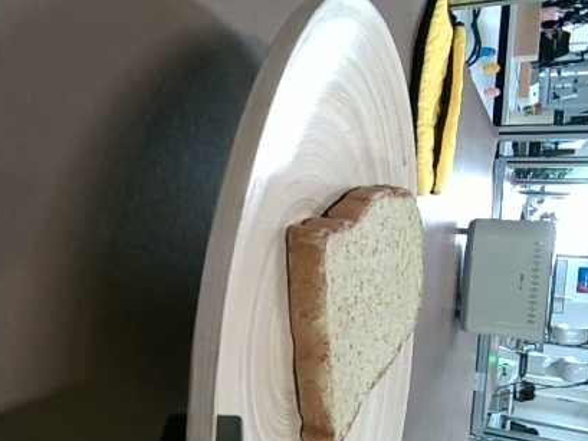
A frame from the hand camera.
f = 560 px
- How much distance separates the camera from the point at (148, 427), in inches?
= 8.8
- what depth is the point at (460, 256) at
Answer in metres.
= 1.236
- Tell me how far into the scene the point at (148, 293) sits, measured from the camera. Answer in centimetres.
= 22.0
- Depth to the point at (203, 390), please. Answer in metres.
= 0.129
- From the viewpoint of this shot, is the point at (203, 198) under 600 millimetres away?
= yep
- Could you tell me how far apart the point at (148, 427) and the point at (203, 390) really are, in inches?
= 4.4
